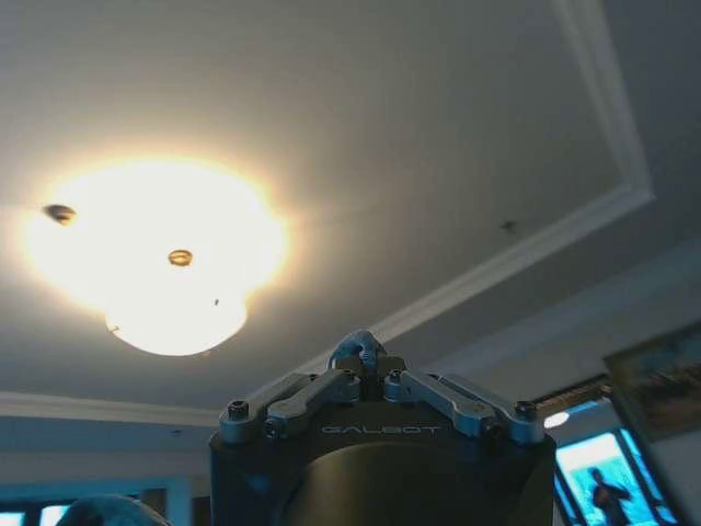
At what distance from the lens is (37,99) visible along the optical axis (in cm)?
120.5

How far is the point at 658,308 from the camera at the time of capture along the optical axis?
2643 millimetres

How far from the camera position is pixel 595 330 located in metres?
2.827

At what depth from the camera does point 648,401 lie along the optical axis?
8.779 feet

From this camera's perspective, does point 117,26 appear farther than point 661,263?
No

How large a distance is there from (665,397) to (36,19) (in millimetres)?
3483

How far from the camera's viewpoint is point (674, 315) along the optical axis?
8.548 ft

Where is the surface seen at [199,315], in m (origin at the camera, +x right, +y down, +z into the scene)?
(-0.531, 0.180, 1.566)

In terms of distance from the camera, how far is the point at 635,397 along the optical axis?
2698 mm

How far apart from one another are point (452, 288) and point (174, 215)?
1602 millimetres

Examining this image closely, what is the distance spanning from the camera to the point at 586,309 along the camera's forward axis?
2.821m

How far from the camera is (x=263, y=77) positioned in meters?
1.294

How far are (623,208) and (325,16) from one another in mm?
1716

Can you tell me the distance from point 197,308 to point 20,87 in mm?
840

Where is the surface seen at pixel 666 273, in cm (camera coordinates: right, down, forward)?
(195.9, 4.6, 258.3)

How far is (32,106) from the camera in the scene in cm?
121.8

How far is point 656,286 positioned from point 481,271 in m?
1.171

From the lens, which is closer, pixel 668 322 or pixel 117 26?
pixel 117 26

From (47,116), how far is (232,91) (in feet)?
1.770

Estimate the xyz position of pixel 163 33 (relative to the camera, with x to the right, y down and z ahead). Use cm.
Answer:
(-48.6, -62.5, 114.1)
